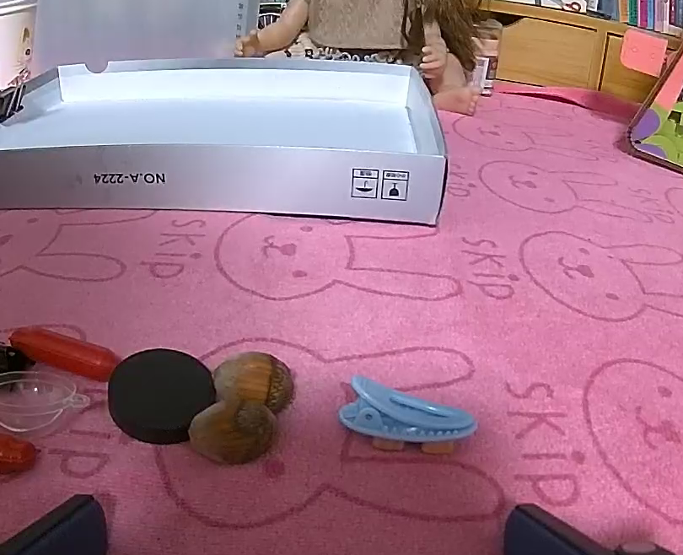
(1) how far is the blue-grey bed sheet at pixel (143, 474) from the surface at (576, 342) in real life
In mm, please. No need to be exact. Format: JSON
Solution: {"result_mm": null}
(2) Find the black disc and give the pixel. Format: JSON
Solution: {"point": [162, 396]}
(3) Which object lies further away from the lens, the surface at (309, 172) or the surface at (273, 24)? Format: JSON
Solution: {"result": "surface at (273, 24)"}
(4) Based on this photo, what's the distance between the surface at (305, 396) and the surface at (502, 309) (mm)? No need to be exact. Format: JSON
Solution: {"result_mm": 94}
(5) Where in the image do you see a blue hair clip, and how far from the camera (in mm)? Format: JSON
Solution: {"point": [406, 415], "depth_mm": 173}
